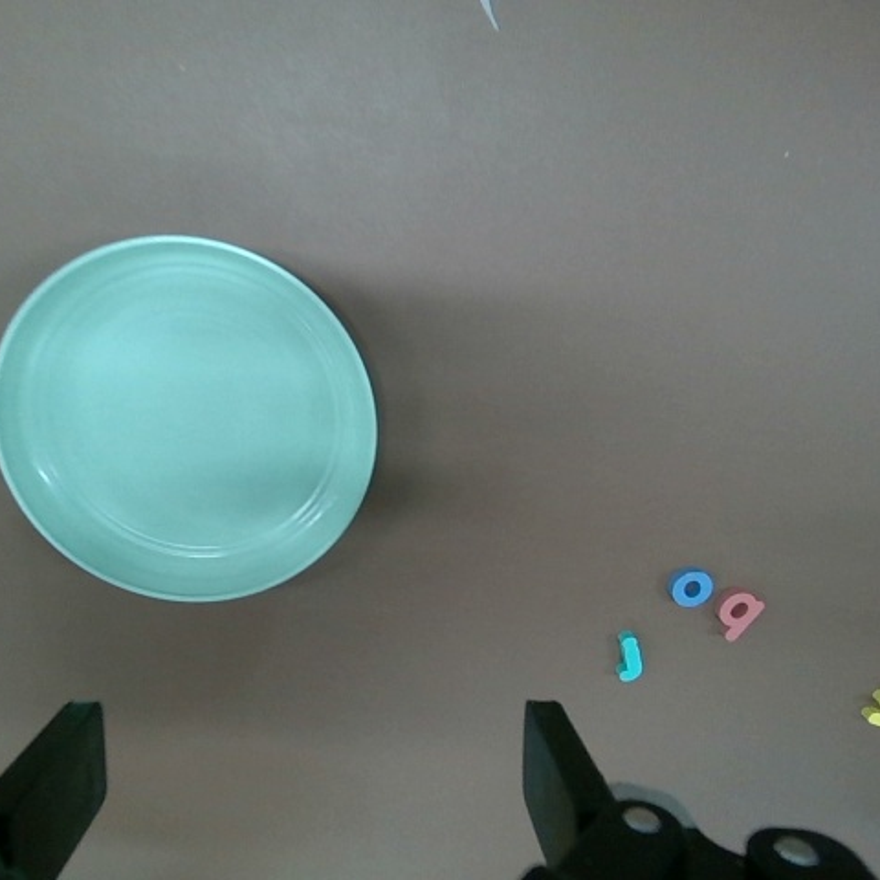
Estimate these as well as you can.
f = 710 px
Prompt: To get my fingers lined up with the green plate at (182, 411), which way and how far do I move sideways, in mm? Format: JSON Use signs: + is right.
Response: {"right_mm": -87}

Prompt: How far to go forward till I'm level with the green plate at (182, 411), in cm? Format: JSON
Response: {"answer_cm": 22.8}

